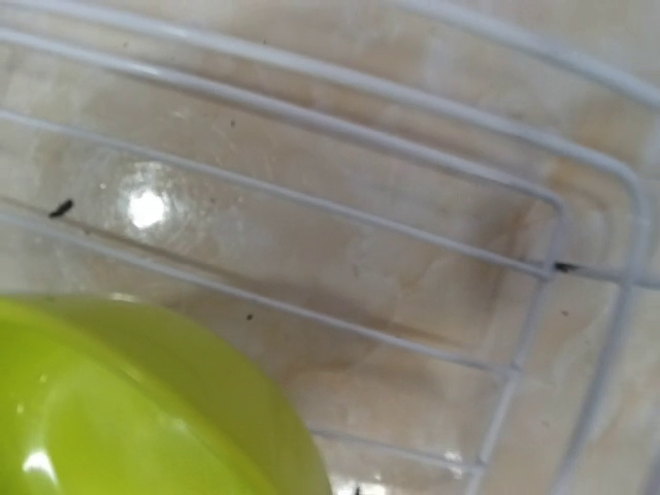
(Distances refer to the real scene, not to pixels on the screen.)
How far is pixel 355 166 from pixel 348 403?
75 millimetres

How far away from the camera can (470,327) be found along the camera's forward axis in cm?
16.4

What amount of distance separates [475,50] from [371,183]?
0.056 meters

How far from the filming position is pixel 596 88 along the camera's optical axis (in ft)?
0.530

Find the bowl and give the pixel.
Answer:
(134, 413)

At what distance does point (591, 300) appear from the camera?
16.4 cm

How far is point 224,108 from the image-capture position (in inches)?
6.31

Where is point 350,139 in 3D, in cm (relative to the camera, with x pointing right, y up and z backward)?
(0.8, 3.4, -16.1)

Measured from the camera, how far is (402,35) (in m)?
0.160

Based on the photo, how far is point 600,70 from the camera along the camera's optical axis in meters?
0.161

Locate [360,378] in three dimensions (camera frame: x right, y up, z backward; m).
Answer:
(0.011, -0.042, -0.164)

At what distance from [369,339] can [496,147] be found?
7.3cm

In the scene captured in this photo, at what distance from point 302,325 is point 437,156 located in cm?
6.8

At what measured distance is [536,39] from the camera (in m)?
0.160

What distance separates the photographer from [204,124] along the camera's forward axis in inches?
6.32
